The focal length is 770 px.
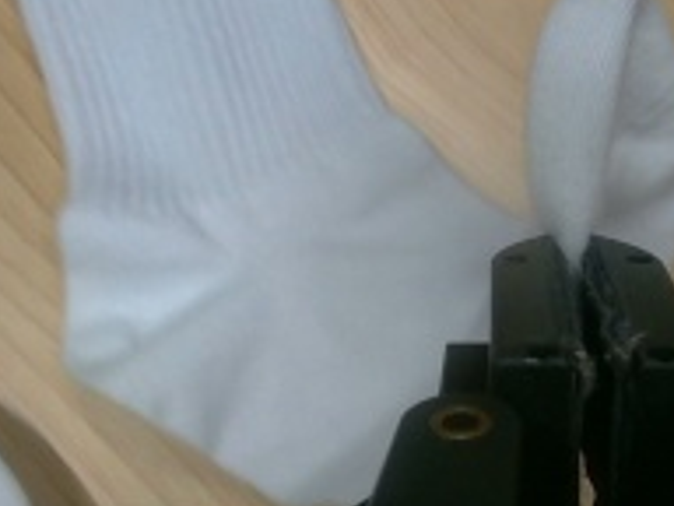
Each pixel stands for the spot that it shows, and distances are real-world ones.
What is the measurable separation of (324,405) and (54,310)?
6.1cm

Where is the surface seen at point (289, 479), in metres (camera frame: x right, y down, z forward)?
(-0.009, 0.047, 0.163)

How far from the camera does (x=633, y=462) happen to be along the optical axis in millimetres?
73

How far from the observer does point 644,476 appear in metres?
0.073

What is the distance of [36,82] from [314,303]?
0.085 m

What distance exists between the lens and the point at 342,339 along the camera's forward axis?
17.1 centimetres

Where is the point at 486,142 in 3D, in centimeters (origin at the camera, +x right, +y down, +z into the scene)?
(3.7, -2.7, 18.3)

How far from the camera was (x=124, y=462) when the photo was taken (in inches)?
6.59

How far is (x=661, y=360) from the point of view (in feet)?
0.243

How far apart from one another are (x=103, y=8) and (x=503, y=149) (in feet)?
0.335

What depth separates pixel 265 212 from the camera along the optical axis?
0.597 feet

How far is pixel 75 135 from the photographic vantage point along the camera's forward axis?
0.627 ft

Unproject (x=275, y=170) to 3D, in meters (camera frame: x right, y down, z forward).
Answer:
(-0.013, -0.019, 0.185)

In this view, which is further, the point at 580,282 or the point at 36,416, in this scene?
the point at 36,416

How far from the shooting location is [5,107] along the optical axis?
195mm

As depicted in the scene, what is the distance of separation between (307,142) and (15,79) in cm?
6.9

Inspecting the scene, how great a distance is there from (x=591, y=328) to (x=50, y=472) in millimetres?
123

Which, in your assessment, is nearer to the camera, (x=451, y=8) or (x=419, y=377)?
(x=419, y=377)

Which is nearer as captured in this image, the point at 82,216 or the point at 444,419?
the point at 444,419

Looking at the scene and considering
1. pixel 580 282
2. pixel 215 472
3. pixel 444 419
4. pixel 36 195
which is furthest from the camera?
pixel 36 195

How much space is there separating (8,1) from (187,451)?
0.388 feet

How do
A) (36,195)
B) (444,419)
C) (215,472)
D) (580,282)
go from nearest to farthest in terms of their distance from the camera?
(444,419), (580,282), (215,472), (36,195)

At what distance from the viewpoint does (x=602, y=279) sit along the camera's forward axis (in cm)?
9.3
